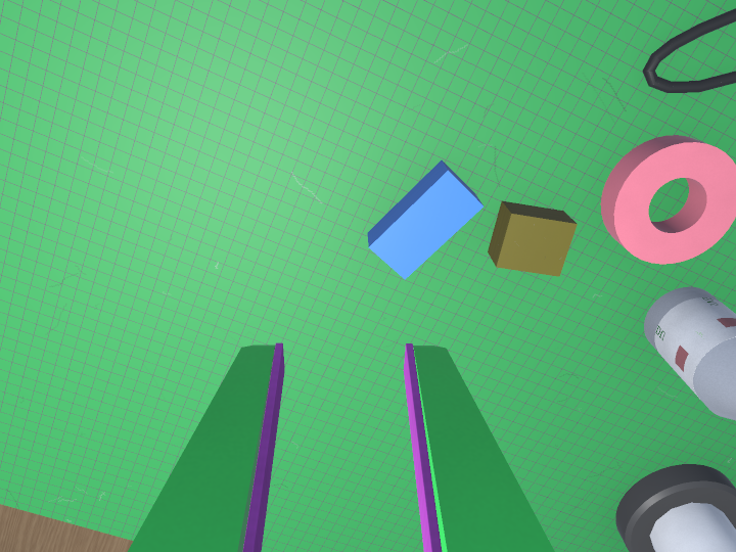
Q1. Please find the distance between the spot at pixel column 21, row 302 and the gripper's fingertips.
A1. 322 mm

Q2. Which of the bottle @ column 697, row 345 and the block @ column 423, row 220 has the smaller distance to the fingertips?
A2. the block

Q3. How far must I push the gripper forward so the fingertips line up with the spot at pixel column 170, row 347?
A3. 206 mm

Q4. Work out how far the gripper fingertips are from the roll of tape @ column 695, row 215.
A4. 296 mm

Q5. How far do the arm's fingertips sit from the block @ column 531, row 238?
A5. 238 mm

